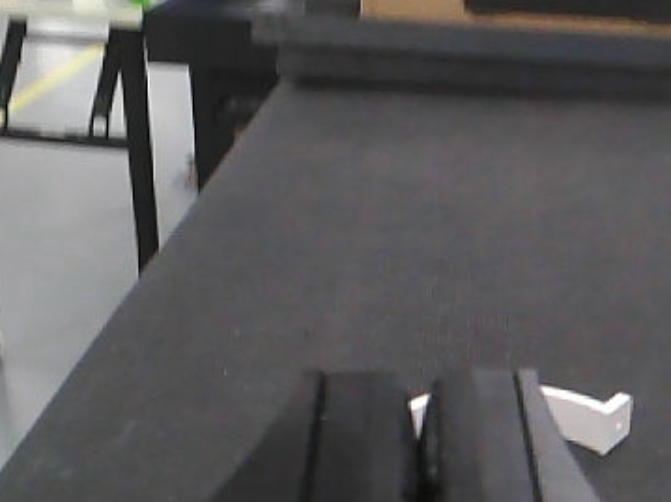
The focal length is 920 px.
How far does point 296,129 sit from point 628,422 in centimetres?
52.2

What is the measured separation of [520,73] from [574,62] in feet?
0.200

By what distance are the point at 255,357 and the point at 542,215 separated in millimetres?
293

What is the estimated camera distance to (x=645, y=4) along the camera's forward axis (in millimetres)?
986

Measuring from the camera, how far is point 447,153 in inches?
34.18

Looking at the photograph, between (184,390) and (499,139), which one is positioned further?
(499,139)

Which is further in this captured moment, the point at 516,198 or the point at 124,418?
the point at 516,198

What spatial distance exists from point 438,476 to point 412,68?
0.978 meters

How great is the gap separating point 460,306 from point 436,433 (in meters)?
0.528

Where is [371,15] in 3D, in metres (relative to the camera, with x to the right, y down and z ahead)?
(0.040, -0.270, 1.039)

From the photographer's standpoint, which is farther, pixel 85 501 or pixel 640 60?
pixel 640 60

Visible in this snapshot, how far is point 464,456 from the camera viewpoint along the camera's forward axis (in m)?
0.092

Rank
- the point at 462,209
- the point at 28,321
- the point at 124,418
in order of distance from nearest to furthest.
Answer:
the point at 124,418, the point at 462,209, the point at 28,321

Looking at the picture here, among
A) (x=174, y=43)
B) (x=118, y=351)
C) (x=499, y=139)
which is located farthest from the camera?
(x=174, y=43)

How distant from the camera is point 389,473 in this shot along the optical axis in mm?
92

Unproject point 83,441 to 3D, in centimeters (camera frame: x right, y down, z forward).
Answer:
(-13.2, 9.9, 51.2)

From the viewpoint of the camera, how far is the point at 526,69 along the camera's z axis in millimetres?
1016

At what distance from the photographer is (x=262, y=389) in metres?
0.546

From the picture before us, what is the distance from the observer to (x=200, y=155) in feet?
5.661

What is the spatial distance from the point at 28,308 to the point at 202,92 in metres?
0.794

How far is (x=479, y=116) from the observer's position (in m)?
0.964

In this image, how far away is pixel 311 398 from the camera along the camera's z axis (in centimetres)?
10.5

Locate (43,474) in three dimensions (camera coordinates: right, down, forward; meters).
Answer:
(-0.145, 0.111, 0.491)
